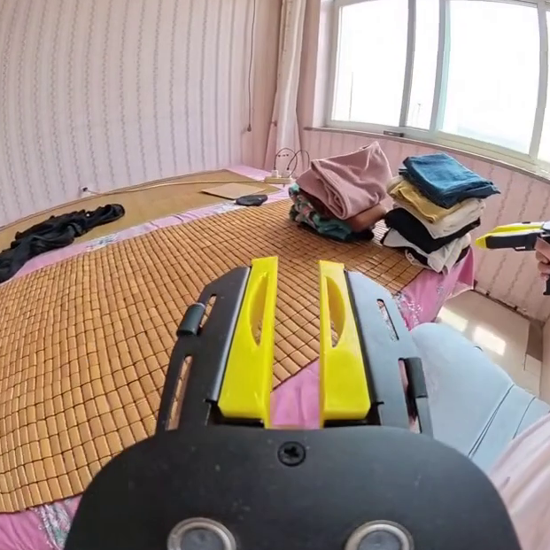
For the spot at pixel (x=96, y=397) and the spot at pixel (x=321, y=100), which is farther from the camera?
the spot at pixel (x=321, y=100)
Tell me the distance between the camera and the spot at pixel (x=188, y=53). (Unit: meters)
approximately 1.5 m
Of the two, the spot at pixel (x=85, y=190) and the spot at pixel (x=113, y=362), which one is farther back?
the spot at pixel (x=85, y=190)
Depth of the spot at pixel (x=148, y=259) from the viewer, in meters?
approximately 0.8 m
